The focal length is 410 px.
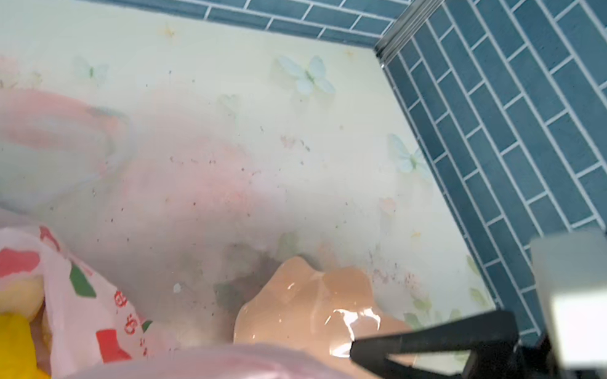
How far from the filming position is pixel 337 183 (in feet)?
2.195

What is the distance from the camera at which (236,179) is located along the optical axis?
0.562m

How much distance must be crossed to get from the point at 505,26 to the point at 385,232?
0.411 meters

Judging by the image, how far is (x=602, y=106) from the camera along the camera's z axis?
0.687 meters

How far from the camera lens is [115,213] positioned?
0.447 m

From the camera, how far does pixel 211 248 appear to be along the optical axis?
1.618ft

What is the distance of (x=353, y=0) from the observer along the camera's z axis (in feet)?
2.704

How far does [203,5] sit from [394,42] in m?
0.441

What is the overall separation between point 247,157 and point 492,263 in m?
0.517

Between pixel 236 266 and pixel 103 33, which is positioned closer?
pixel 236 266

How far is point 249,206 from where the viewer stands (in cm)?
55.4

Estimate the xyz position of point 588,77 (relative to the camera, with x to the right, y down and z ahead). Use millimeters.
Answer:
(428, -155, 699)

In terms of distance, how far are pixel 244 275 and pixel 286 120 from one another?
0.885ft

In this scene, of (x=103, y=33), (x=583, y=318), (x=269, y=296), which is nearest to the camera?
(x=583, y=318)

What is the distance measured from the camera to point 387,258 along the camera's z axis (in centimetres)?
65.3

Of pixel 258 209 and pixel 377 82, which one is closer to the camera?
pixel 258 209

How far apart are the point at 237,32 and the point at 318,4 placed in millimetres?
176

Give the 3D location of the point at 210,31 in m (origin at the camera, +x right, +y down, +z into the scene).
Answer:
(-0.157, -0.237, 0.677)

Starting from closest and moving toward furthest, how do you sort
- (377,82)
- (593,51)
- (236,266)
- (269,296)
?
(269,296) → (236,266) → (593,51) → (377,82)

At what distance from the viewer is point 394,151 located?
79.8 centimetres

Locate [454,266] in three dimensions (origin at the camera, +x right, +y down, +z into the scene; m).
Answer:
(0.253, 0.127, 0.734)

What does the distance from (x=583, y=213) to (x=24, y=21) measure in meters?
0.849

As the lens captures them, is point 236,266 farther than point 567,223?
No
